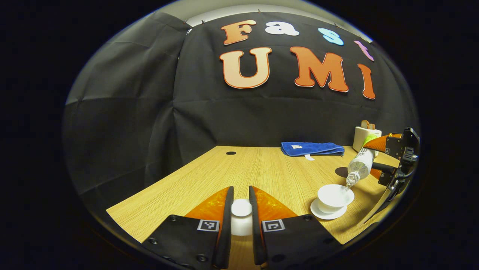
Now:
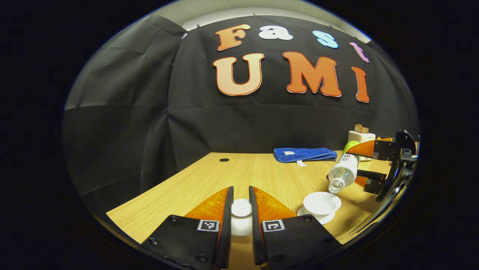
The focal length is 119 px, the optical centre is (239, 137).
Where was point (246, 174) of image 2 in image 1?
[254, 168]
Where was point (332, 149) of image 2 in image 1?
[339, 144]
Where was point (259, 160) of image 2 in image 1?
[266, 154]
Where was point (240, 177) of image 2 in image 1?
[248, 170]
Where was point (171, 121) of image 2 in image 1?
[176, 114]
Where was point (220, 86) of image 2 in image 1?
[227, 79]
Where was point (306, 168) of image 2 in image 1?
[314, 162]
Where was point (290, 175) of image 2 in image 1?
[299, 168]
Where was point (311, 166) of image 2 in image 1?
[319, 160]
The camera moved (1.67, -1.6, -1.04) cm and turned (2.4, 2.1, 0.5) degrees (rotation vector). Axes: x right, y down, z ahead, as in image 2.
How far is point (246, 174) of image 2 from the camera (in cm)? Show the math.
Match in image 1: (254, 168)
Lens distortion: too large to triangulate
Depth: about 45.8 cm
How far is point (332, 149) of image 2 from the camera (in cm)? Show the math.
Match in image 1: (339, 144)
Lens distortion: too large to triangulate
Depth: about 60.0 cm
